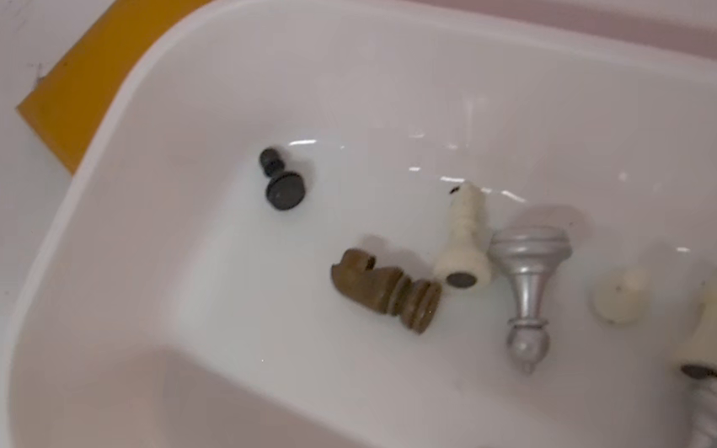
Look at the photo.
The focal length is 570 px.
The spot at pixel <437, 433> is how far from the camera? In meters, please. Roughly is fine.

Roughly 0.19 m from the viewpoint.

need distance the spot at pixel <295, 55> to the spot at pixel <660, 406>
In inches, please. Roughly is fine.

Approximately 6 in.

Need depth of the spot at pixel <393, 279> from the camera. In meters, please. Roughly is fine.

Looks like 0.20 m.

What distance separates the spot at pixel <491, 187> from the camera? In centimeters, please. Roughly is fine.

Around 22 cm.

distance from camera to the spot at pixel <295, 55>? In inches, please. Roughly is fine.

About 8 in.

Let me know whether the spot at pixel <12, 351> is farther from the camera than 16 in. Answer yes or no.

No

